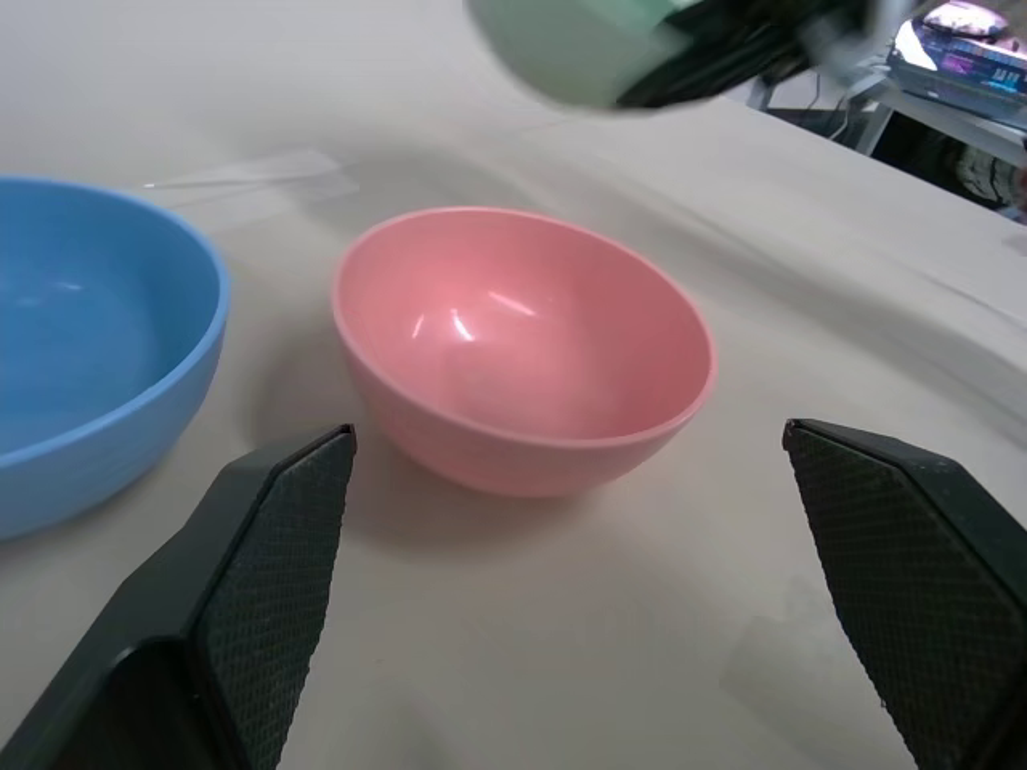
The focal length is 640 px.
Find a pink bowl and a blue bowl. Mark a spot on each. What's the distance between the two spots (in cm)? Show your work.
Pink bowl: pixel (522, 345), depth ≈ 28.8 cm
Blue bowl: pixel (89, 336), depth ≈ 22.8 cm
Gap across the image ≈ 15.9 cm
Depth gap = 28.8 − 22.8 = 6.0 cm
Straight-line distance = √(gap across the image² + depth gap²) = √(15.9² + 6.0²) = 17.0 cm
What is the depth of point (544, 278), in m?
0.28
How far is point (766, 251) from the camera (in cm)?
44.5
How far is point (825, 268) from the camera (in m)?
0.45
